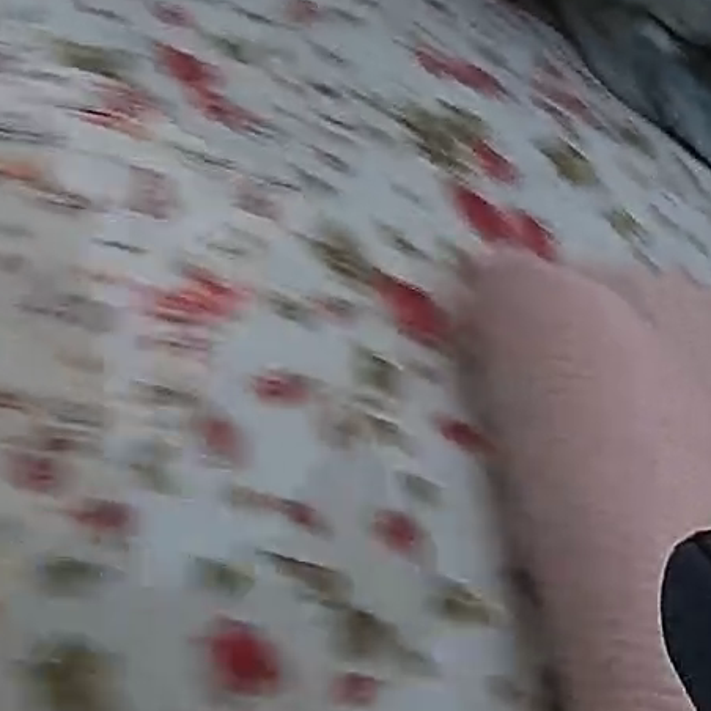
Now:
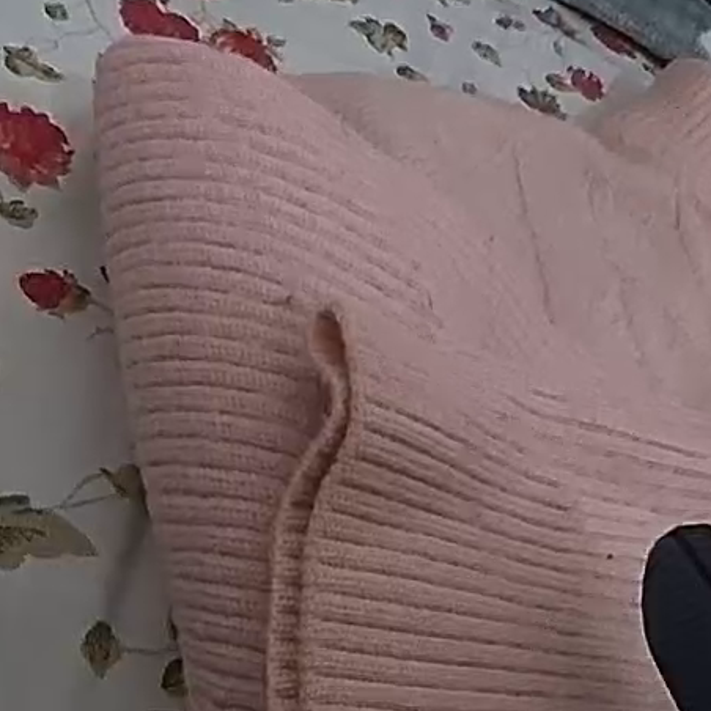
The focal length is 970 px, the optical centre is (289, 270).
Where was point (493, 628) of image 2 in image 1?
out of view
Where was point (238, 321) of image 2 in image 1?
[630, 478]
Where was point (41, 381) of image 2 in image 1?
[463, 500]
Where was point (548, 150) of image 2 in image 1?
out of view
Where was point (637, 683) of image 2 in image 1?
out of view
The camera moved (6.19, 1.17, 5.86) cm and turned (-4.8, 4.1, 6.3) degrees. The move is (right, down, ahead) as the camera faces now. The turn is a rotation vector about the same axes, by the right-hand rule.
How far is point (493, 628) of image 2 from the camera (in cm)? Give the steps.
Match in image 1: out of view, so can't triangulate
Depth by eye ≈ 10.2 cm
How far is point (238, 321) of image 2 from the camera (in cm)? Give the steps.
Match in image 1: (630, 478)
Lens distortion: too large to triangulate
Depth by eye ≈ 12.2 cm
